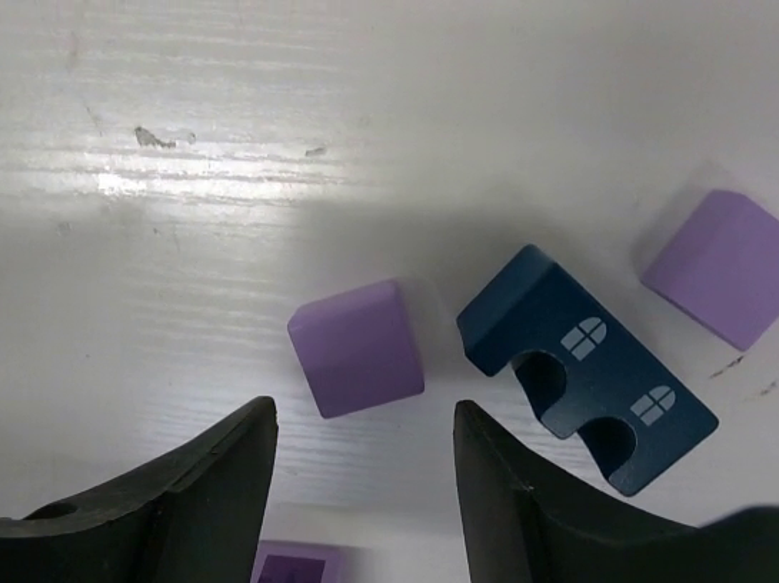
- From the camera's spot, on which side of the dark blue block near <592, 382> should I tell someone to look for the plain light purple cube near <735, 265>, left or right?
- right
- Measuring the dark blue block near <592, 382>'s sideways offset from the gripper along the camera's right-to-left axis, is it negative or positive?
- negative
- Which side of the plain light purple cube near <735, 265> is its far side from the gripper, left or right, as the camera sees it?
- right
